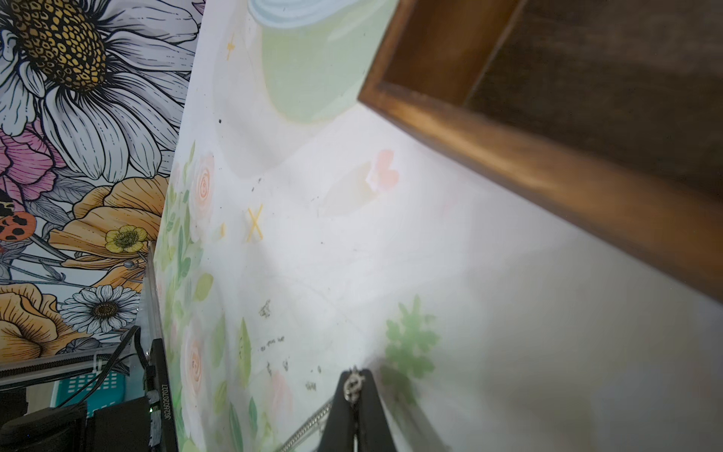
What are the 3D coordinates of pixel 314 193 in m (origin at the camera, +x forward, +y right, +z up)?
(0.140, -0.022, 0.022)

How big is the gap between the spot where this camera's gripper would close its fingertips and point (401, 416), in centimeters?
2.1

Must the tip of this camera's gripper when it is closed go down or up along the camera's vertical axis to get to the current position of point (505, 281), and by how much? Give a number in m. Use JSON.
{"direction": "up", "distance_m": 0.038}

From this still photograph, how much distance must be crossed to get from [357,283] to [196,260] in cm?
25.2

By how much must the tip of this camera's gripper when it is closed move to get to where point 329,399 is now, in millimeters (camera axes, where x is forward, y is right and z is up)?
(26, -13, -22)

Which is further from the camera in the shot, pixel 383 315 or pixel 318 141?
pixel 318 141

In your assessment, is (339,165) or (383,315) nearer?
(383,315)

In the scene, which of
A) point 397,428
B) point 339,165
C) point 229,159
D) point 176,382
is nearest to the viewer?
point 397,428

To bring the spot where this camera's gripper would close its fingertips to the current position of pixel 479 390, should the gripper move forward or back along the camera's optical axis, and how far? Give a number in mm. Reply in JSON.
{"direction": "back", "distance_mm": 18}

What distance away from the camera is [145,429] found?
29.9 centimetres

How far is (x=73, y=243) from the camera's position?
435 mm

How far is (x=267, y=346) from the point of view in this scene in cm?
16.4

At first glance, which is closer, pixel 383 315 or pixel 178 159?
pixel 383 315

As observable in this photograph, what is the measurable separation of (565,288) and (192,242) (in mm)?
345

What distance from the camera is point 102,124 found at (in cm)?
37.8

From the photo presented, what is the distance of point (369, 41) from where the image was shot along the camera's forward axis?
0.120 metres

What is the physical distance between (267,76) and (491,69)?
0.564 ft

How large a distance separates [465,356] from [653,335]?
4.2 centimetres

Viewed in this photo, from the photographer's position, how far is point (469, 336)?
0.263 ft

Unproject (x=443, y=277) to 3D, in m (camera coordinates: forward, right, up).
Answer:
(0.087, 0.030, -0.013)

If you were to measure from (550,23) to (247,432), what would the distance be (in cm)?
24.5

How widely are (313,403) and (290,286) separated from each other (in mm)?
59

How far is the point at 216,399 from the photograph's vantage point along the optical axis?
21.9 cm

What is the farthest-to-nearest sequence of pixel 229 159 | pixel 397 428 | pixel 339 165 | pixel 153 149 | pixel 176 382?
1. pixel 153 149
2. pixel 176 382
3. pixel 229 159
4. pixel 339 165
5. pixel 397 428

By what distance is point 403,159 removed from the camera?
101mm

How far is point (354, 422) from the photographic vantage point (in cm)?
7.5

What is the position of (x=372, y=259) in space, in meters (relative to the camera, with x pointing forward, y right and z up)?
(0.109, 0.008, -0.009)
